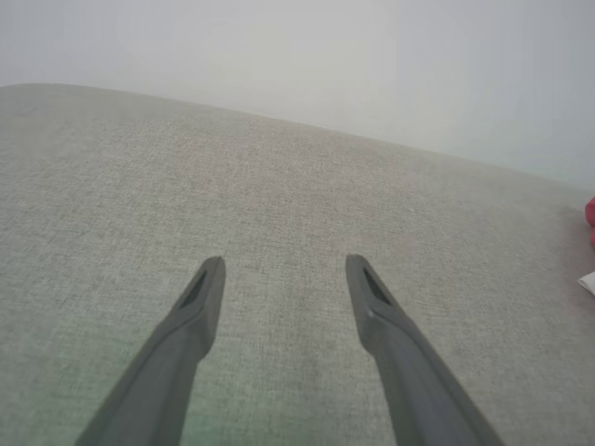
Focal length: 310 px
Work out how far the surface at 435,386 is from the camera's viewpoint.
6.2 centimeters, roughly.
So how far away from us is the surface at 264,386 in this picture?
12.6 centimeters.
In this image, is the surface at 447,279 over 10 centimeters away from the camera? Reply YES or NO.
YES.
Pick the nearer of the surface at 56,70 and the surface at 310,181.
That's the surface at 310,181.
